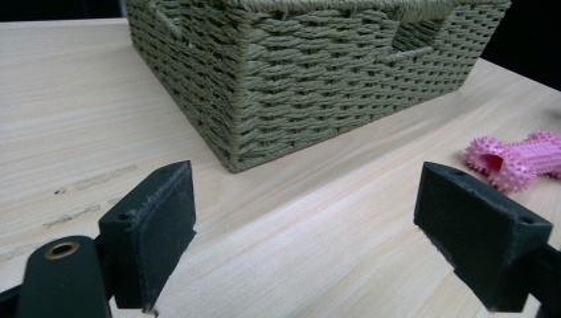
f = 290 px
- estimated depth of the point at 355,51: 8.9 inches.
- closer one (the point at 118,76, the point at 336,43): The point at 336,43.
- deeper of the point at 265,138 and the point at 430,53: The point at 430,53.
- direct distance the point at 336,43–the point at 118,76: 9.2 inches.
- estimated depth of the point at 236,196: 8.2 inches.
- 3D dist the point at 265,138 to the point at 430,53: 8.3 inches.
